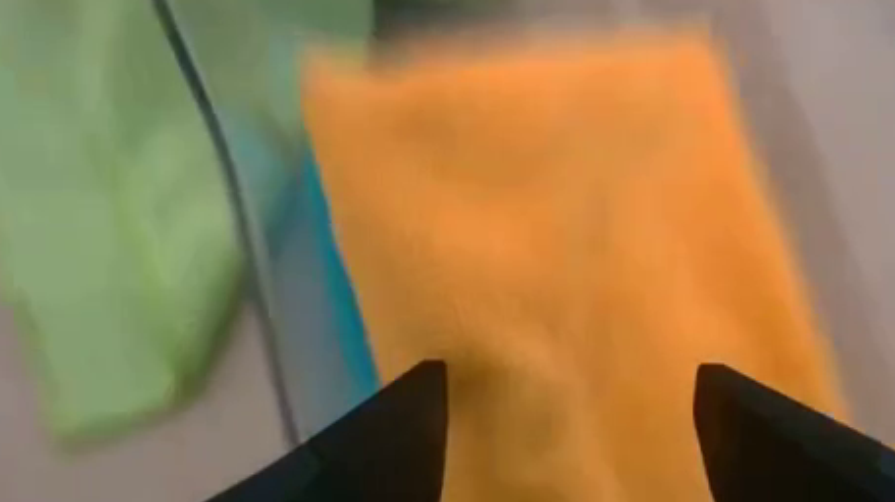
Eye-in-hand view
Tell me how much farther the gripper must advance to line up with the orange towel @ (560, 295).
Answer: 0.5 in
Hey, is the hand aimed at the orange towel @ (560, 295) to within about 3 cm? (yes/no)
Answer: yes
